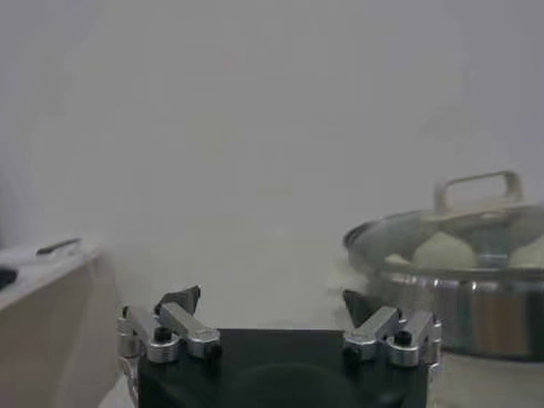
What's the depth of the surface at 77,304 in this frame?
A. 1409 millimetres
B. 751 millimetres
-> B. 751 millimetres
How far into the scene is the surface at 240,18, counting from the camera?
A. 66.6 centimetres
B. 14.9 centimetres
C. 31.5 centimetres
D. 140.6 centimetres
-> A. 66.6 centimetres
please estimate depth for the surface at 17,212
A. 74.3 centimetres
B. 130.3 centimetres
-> A. 74.3 centimetres
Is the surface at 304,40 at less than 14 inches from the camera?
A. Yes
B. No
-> B. No
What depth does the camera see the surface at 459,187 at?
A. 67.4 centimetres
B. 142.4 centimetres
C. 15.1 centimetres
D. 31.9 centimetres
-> A. 67.4 centimetres
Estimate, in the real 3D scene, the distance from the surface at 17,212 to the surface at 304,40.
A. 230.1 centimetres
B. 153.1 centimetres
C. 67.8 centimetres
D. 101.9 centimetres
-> C. 67.8 centimetres
